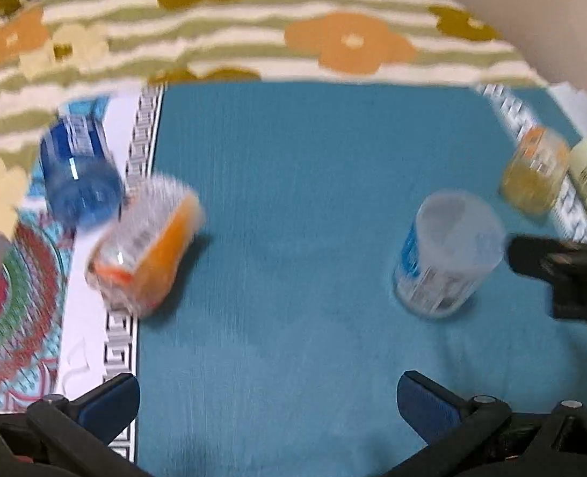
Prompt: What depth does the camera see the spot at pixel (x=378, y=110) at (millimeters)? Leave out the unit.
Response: 411

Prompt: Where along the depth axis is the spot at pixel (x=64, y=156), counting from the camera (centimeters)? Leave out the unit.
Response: 27.3

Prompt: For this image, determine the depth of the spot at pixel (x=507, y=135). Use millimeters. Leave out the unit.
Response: 412

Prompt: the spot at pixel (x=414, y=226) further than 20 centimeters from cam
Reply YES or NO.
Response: YES

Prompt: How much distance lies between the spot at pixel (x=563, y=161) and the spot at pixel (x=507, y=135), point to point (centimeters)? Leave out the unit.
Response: 10.0

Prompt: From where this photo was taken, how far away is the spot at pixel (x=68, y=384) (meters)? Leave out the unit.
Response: 0.237

